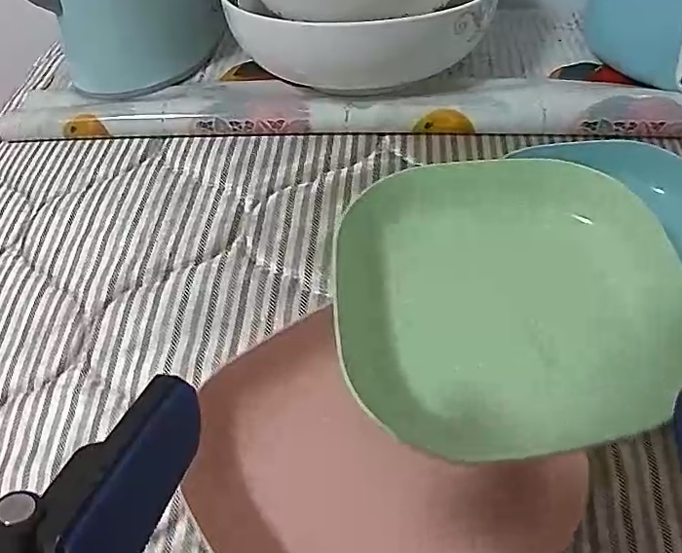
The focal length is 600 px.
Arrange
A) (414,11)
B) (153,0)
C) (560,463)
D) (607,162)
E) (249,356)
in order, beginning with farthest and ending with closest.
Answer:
(153,0) → (414,11) → (607,162) → (249,356) → (560,463)

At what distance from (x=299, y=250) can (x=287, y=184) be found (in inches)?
2.10

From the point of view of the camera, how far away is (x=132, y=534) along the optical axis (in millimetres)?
86

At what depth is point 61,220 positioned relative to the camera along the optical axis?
35.4 centimetres

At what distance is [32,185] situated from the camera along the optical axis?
37.7cm

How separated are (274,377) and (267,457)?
35 mm

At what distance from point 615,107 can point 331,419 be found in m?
0.260

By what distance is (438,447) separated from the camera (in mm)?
190

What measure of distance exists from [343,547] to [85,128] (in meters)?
0.321

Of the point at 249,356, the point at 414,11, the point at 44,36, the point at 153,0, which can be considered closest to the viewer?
the point at 249,356

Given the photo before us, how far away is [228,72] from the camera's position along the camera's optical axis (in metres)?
0.441

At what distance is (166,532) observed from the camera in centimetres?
23.3

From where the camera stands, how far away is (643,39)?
36.0cm

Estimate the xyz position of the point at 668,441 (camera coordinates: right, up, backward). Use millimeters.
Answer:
(144, -78, -234)

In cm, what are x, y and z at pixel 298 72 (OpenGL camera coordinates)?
(-2.8, 12.5, -35.5)

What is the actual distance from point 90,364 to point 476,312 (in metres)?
0.194

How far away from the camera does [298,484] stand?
24.1 centimetres

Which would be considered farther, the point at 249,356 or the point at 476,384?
the point at 249,356

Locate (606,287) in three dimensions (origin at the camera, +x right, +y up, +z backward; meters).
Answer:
(0.114, -0.006, -0.241)

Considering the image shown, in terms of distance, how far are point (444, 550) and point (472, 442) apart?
55 millimetres

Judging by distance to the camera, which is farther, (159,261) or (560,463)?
(159,261)

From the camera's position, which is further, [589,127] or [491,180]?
[589,127]

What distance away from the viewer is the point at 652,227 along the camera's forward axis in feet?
0.769
